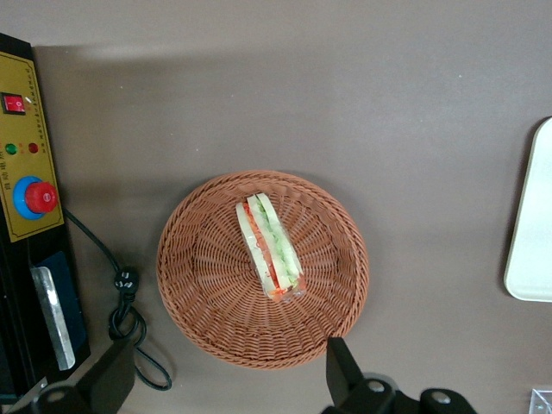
Is it the basket at (206, 285) or the sandwich at (268, 249) that's closer to the camera?
Answer: The sandwich.
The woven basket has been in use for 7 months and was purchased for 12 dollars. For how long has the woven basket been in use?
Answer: 7 months
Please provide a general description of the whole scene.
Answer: A wrapped sandwich rests in a round woven basket on a plain grey surface. On the left is a black machine with a yellow control panel, and a black cable lies beside it. Part of a pale, rounded object is visible at the right edge, and dark gripper parts appear along the bottom.
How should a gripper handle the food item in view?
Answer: Gently, without squeezing it.
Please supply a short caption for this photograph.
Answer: A sandwich lies in a woven basket beside a machine with a yellow panel.
will need to grip the basket at (206, 285), how wide is it
Answer: 289mm.
